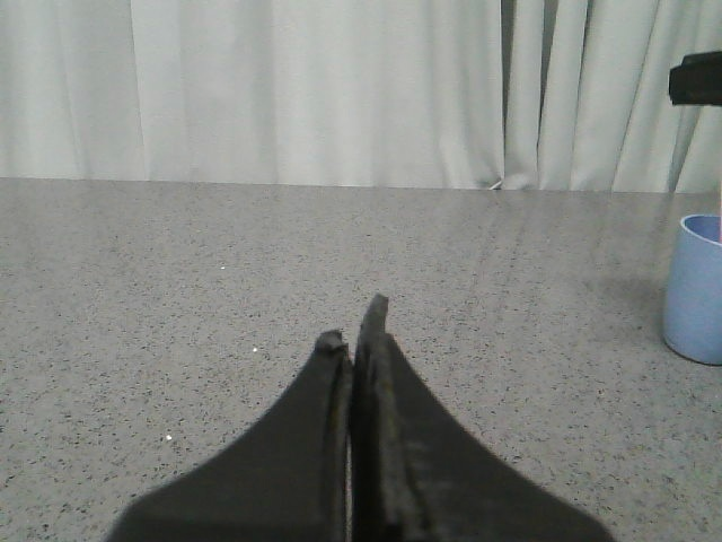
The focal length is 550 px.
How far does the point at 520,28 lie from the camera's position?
0.751m

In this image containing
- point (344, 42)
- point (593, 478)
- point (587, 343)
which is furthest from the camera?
point (344, 42)

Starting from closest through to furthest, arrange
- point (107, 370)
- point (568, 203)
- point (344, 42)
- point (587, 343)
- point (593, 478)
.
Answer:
point (593, 478)
point (107, 370)
point (587, 343)
point (344, 42)
point (568, 203)

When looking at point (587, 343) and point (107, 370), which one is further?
point (587, 343)

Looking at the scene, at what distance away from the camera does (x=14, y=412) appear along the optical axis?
1.184 ft

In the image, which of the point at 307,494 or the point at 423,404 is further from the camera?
the point at 423,404

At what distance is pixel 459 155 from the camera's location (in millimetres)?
830

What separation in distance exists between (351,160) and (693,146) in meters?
0.526

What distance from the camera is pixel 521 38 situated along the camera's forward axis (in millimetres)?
757

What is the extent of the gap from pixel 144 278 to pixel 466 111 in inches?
19.70

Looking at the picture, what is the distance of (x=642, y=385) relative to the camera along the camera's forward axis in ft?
1.381

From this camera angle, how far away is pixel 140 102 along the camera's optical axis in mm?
751

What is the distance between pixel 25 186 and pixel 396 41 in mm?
537

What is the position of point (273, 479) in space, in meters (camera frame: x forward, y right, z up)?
(0.064, -0.010, -0.027)

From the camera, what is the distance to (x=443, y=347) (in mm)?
453

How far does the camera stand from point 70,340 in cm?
43.7

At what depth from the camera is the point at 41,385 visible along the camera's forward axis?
15.21 inches

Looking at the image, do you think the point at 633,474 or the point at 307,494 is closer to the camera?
the point at 307,494

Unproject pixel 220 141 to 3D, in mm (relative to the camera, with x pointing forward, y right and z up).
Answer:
(785, -200, 147)

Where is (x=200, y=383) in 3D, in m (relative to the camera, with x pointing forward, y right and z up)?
(0.398, -0.116, -0.098)

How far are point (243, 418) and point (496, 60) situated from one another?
1.944ft

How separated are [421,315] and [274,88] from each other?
42.6 cm

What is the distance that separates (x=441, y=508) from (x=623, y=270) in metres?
0.615
